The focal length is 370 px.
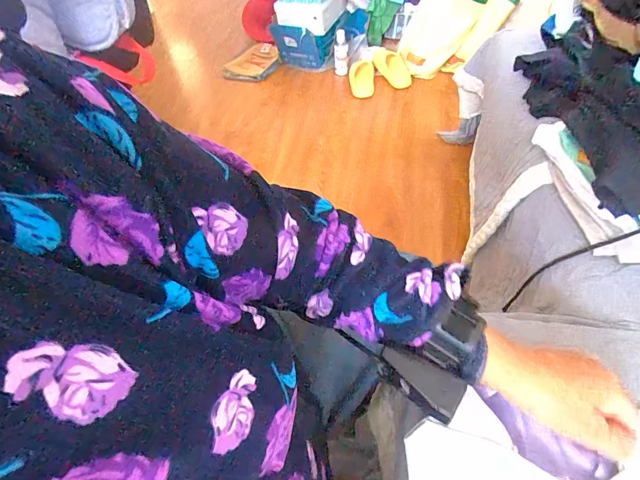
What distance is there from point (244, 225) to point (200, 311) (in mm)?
60

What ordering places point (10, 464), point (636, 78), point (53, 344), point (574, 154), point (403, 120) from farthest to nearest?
point (403, 120), point (574, 154), point (636, 78), point (53, 344), point (10, 464)

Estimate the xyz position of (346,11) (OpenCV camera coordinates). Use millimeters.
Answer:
(130, -1126, 1808)

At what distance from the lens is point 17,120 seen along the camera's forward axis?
0.149m

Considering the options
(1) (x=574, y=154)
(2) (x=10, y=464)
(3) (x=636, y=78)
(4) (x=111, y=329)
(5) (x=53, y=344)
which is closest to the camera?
(2) (x=10, y=464)

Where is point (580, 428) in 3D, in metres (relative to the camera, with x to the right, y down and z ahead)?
(0.193, 0.140, 0.275)

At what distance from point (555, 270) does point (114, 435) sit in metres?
0.537

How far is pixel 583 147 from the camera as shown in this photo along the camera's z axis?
0.501m

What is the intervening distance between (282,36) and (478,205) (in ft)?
4.426

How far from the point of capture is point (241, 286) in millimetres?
260

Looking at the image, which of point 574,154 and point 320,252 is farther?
point 574,154

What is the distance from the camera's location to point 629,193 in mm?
410

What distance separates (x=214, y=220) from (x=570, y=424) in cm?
29.8

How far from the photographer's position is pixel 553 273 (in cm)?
50.3

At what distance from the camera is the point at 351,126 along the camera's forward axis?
5.015 feet

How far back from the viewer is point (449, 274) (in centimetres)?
32.1

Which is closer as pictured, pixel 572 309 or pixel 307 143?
pixel 572 309

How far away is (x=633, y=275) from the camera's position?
17.41 inches

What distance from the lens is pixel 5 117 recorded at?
14.6 cm

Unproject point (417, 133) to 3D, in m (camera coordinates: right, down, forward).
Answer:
(0.372, -0.409, 1.407)

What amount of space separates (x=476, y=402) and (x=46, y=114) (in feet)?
1.217

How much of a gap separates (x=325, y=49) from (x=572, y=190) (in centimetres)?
153.1
